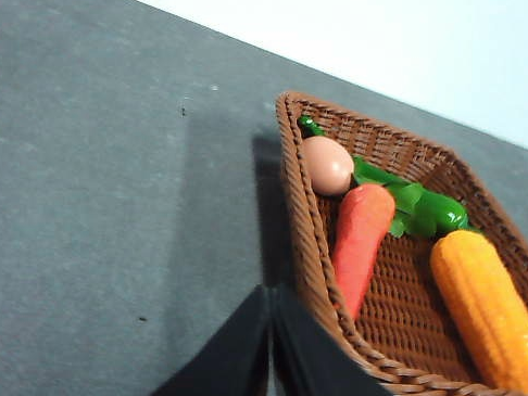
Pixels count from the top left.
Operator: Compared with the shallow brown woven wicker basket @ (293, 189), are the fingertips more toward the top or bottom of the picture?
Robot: The fingertips are nearer the bottom of the picture than the shallow brown woven wicker basket @ (293, 189).
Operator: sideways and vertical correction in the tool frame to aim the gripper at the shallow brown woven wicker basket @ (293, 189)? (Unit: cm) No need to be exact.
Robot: Go 1 cm to the right and 4 cm down.
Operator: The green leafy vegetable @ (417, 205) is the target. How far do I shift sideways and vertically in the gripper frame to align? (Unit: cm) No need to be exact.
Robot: To center the green leafy vegetable @ (417, 205) on the tool axis, the gripper moves 12 cm to the right and 9 cm down.
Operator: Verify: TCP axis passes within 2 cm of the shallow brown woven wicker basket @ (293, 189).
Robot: No
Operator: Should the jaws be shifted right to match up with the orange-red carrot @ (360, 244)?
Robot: Yes
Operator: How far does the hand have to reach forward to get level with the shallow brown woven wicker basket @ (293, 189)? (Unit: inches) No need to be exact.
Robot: Looks like 7 in.
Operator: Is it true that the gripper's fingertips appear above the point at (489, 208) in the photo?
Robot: No.
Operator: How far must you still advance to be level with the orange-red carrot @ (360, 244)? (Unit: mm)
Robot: 186 mm along the approach axis.
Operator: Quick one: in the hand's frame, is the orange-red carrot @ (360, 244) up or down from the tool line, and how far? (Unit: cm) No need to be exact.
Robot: The TCP, moving up or down in the gripper's own frame to center on the orange-red carrot @ (360, 244), needs to go 8 cm down.
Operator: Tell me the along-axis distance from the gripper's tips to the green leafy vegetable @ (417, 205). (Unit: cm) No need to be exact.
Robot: It's 27 cm.
